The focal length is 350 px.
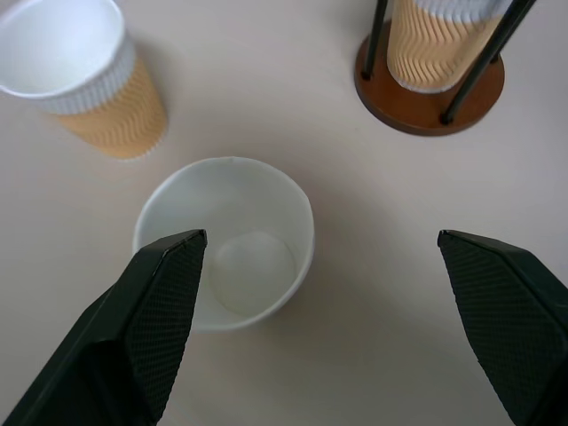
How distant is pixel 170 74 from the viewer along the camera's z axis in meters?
0.280

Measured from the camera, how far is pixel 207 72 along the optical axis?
279mm

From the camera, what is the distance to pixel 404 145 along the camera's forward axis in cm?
24.7

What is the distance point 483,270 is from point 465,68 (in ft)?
0.648

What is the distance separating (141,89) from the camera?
0.698ft

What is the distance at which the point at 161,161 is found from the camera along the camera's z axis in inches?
10.18

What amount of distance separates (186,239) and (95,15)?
18.0cm

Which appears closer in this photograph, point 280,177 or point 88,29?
point 280,177

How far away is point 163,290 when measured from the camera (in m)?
0.072

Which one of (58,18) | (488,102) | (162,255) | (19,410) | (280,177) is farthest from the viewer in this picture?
(488,102)

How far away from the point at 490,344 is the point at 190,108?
0.252 meters

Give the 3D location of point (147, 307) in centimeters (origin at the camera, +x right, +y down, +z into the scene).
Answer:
(-2.5, 1.7, 6.5)

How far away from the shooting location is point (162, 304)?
0.071 m

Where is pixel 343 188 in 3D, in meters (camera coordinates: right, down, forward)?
(0.041, -0.018, 0.241)

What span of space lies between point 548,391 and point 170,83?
0.290 meters

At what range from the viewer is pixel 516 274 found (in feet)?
0.228

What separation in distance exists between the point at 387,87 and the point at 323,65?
0.179 feet

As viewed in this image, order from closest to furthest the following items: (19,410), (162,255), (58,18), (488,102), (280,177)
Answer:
(19,410) < (162,255) < (280,177) < (58,18) < (488,102)

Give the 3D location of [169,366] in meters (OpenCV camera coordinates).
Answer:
(-0.025, 0.033, 0.074)

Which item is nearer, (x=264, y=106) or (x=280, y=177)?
(x=280, y=177)

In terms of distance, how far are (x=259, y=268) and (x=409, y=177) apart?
0.391ft

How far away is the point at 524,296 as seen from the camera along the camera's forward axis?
0.067 metres

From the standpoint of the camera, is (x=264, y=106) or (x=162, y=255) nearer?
(x=162, y=255)
